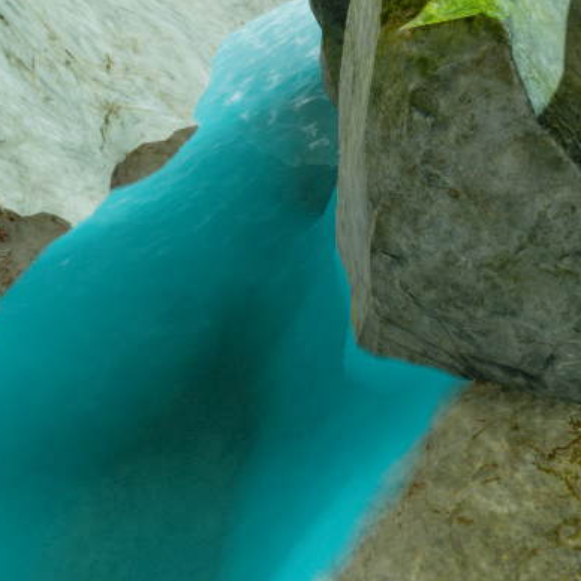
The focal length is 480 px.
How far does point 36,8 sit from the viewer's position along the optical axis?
17.6 meters

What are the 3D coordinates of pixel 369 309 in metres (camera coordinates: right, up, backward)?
(1.23, -0.28, -7.68)

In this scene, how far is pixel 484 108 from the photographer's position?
186 inches

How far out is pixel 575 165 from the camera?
4.76 meters

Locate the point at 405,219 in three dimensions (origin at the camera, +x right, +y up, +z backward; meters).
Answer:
(1.39, 0.89, -5.92)

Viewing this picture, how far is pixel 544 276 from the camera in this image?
5.52 m

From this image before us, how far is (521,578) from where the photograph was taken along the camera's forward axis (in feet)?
17.6

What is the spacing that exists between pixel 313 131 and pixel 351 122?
20641mm

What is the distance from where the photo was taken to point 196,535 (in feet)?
41.7

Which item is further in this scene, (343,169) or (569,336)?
(343,169)

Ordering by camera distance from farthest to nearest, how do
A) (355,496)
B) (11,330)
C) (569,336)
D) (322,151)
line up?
(322,151), (11,330), (355,496), (569,336)

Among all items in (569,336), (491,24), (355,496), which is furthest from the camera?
(355,496)

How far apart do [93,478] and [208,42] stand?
24527mm

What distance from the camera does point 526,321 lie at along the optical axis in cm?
588

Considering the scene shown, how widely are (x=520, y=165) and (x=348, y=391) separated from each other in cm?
679

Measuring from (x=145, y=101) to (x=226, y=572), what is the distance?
17566mm

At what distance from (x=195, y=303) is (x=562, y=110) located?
13.0 meters

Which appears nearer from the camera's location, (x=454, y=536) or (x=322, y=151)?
(x=454, y=536)

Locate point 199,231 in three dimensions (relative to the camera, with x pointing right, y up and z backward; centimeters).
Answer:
(-332, 218, -1718)

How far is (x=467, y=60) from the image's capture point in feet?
14.8

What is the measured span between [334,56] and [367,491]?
10.7 m

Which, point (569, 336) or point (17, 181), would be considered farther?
point (17, 181)

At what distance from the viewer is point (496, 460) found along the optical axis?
6.32 meters
